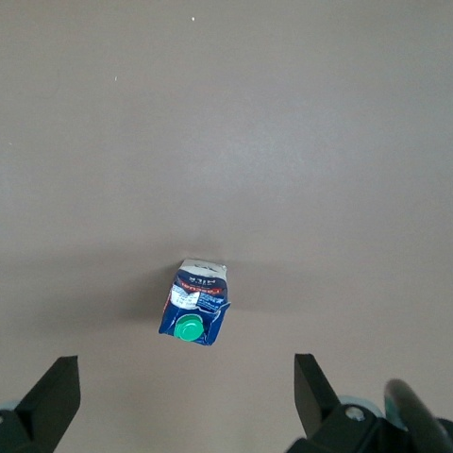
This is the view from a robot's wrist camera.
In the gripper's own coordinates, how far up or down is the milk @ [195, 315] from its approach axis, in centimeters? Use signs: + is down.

7.3

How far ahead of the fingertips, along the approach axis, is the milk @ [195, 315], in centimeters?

25.8

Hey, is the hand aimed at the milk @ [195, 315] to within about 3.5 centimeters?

nope

